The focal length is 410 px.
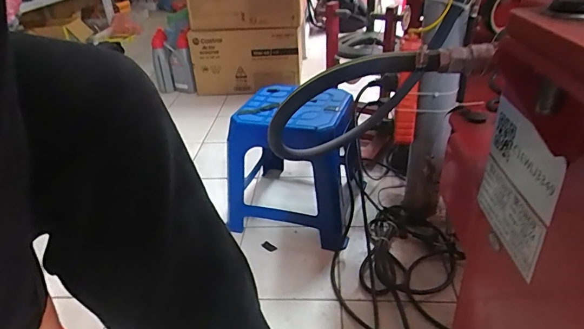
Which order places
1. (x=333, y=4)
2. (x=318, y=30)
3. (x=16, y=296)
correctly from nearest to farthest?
(x=16, y=296) → (x=333, y=4) → (x=318, y=30)

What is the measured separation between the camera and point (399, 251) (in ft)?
2.713

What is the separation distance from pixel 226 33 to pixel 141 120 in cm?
135.3

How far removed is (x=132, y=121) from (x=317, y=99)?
592mm

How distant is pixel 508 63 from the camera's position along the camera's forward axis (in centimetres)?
19.8

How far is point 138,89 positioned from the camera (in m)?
0.305

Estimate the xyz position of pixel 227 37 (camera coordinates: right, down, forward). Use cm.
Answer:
(-25.2, -49.4, 158.3)

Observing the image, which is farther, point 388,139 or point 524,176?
point 388,139

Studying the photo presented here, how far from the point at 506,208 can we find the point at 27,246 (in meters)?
0.323

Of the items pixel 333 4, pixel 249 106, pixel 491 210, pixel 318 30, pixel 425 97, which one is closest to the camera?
pixel 491 210

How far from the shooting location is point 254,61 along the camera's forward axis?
1626 millimetres

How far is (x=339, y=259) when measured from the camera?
807 mm

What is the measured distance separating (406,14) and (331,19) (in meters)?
0.221

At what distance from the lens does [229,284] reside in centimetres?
38.3

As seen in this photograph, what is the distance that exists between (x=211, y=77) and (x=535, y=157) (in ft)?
4.818

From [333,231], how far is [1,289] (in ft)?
2.224

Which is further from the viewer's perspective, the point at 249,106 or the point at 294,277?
the point at 249,106

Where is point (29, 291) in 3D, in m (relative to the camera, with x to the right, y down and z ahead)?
(-0.152, 0.074, 0.235)

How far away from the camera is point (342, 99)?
86.1 cm

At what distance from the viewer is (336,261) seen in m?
0.800

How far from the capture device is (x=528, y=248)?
0.281 metres

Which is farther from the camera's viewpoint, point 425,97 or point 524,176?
point 425,97

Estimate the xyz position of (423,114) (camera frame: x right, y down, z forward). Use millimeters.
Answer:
(251, -96, 778)
